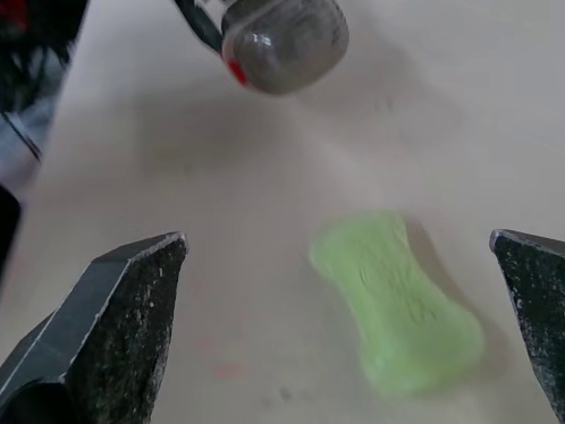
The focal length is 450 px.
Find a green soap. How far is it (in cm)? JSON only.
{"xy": [421, 339], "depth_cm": 17.6}
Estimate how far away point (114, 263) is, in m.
0.07
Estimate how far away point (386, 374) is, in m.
0.18
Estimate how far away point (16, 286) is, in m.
0.29
